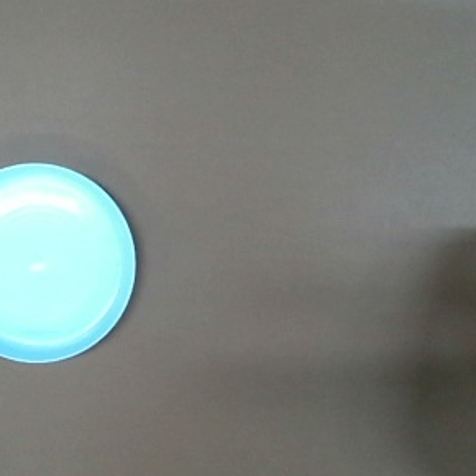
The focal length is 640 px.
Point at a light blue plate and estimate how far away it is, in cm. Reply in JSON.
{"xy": [36, 256], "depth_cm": 60.5}
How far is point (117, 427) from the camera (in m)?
0.62
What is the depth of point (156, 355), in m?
0.61
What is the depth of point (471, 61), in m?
0.60
